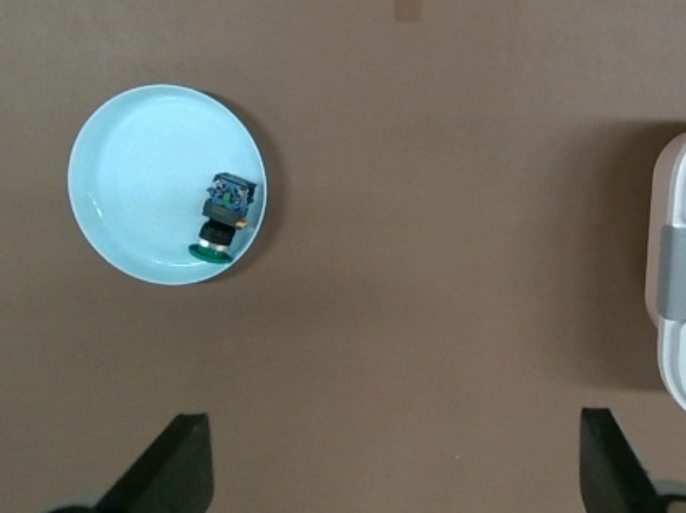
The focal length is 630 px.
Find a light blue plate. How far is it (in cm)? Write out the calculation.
Pixel: (149, 154)
Edge pixels: (167, 86), (167, 284)
Span in pixels = 284 - 86 = 198 px
Real span: about 18.4 cm
Depth = focal length * real span / span in pixels = 630 * 18.4 / 198 = 58.5 cm
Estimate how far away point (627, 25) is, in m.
0.558
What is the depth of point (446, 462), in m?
0.615
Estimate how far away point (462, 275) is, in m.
0.591
